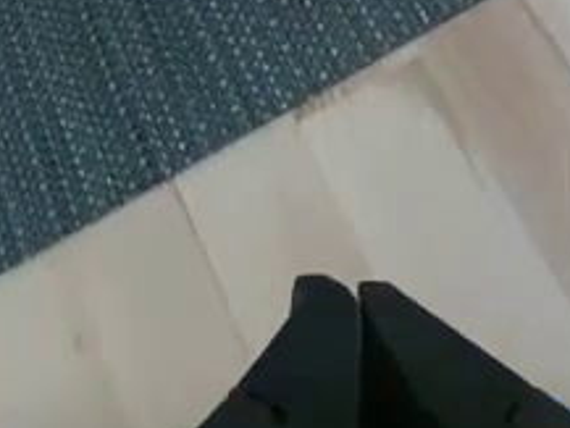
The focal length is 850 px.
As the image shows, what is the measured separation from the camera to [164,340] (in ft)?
0.870

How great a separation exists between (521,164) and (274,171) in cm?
7.4

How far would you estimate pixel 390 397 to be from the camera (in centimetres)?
8.4

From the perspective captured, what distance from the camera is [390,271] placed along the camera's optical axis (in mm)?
251

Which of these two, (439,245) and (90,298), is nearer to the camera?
(439,245)

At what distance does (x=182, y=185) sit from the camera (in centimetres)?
27.6

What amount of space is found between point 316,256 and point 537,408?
0.611 ft

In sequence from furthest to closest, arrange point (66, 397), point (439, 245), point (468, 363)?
point (66, 397)
point (439, 245)
point (468, 363)

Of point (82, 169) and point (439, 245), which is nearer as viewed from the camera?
point (439, 245)

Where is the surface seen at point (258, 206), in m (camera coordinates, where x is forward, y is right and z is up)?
(0.267, -0.008, 0.003)

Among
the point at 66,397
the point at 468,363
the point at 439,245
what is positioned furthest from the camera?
the point at 66,397

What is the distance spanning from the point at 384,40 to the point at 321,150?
40 millimetres

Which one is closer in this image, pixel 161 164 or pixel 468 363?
pixel 468 363

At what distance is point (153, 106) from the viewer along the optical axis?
0.937 ft

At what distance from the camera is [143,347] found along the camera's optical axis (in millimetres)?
266

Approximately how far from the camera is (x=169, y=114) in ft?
0.929

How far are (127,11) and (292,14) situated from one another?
6.1 cm

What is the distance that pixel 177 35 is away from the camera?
0.289 meters

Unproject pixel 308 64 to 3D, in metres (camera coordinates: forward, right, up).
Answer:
(0.273, 0.007, 0.048)

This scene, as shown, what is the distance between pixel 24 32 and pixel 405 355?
261 millimetres

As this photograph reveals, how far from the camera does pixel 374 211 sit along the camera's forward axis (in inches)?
10.07

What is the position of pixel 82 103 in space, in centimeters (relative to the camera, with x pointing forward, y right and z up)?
(29.4, -7.0, 3.8)
